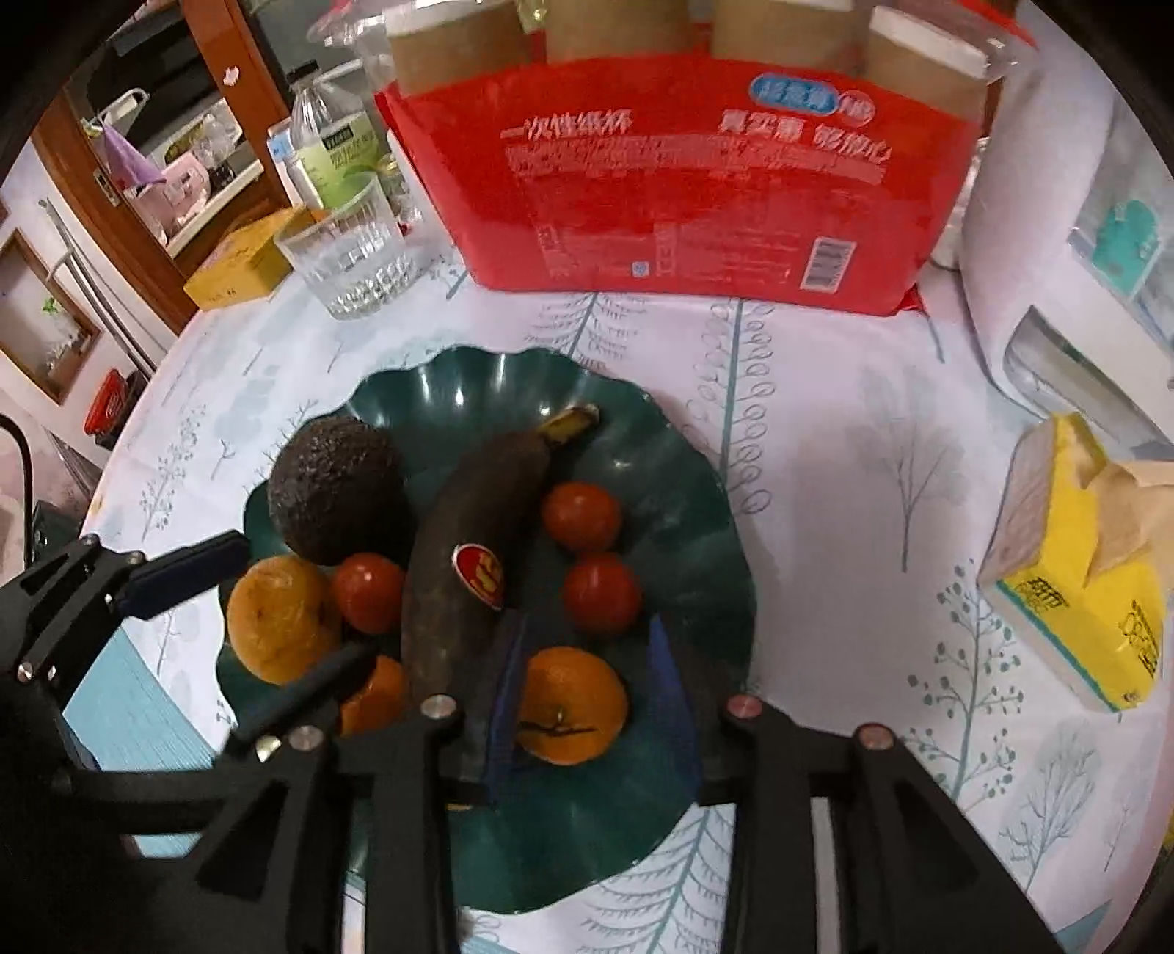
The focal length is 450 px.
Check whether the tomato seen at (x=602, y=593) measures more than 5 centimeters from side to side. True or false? false
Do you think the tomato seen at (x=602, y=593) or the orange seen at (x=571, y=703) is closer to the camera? orange
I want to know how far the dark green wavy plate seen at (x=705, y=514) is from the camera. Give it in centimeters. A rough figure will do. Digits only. 16
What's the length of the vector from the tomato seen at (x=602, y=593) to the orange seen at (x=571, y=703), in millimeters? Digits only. 38
